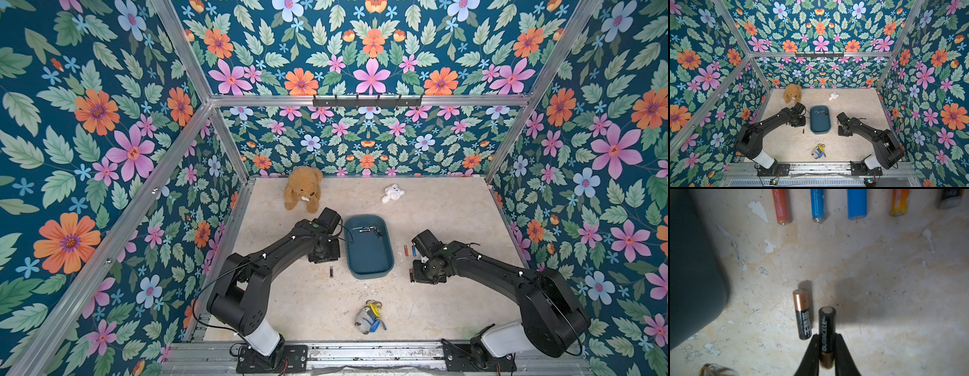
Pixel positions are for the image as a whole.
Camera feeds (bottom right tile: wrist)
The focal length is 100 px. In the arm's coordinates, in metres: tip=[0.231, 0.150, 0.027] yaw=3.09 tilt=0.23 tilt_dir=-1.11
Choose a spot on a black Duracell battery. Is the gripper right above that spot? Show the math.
Black Duracell battery: pixel (827, 326)
Where the gripper would land: (822, 340)
Offset right in the image: about 0.005 m
Offset up in the image: about 0.024 m
Image right, in the arm's axes = (cos(yaw), sin(yaw)) = (cos(3.09), sin(3.09)) = (-0.999, 0.052)
Image up, in the arm's axes = (-sin(yaw), cos(yaw)) = (-0.052, -0.999)
Move = offset right * image right + offset up * image up = 0.005 * (-0.999, 0.052) + 0.024 * (-0.052, -0.999) = (-0.006, -0.024) m
Goal = tip + move = (0.231, 0.150) + (-0.006, -0.024) = (0.225, 0.126) m
Length of the move = sqrt((-0.006)^2 + (-0.024)^2) = 0.025 m
Lined up (within 0.02 m)? 0.025 >= 0.02, so no
